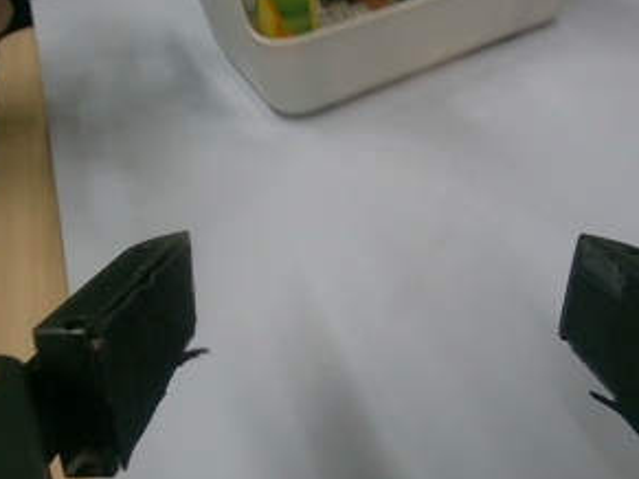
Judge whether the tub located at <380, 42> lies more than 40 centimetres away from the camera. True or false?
false

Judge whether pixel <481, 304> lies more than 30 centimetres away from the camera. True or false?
false

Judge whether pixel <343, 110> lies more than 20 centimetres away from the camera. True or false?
true

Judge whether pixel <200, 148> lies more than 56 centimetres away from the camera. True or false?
false

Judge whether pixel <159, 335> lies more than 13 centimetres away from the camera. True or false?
false

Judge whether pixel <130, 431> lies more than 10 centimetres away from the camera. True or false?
false

